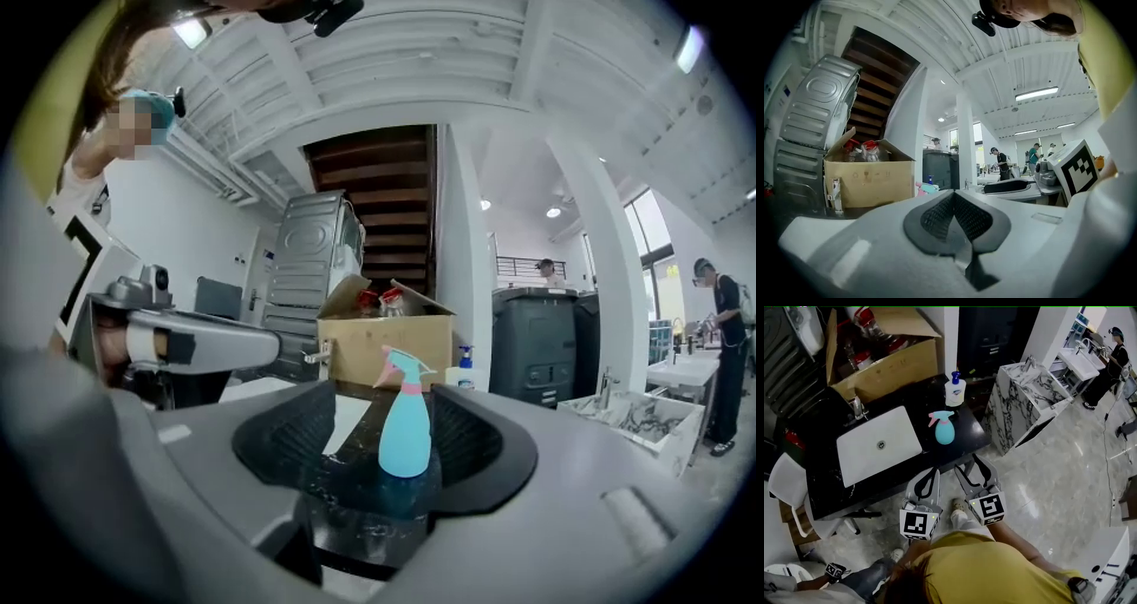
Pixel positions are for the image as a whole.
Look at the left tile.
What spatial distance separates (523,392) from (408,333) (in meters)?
0.797

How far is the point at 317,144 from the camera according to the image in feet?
4.845

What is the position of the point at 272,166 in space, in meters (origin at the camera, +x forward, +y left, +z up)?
(1.645, 1.296, 1.590)

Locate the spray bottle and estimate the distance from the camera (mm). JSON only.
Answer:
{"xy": [407, 431], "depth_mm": 231}

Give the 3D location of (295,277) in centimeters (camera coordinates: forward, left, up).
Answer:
(107.0, 54.1, 13.2)

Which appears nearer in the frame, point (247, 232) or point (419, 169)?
point (419, 169)

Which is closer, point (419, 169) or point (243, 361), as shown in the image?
point (243, 361)

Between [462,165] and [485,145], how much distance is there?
3.006 m

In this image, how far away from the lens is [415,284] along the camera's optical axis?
2722 millimetres

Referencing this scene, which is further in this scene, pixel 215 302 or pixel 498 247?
pixel 498 247

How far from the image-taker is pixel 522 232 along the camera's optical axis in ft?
17.165

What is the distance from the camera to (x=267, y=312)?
1.077 meters

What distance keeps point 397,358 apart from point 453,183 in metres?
1.468

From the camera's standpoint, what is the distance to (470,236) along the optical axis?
0.857 metres

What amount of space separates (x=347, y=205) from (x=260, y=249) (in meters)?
2.160

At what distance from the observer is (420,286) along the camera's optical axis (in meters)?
2.723

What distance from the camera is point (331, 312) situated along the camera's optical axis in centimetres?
84.7

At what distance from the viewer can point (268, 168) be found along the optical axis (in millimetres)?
1660
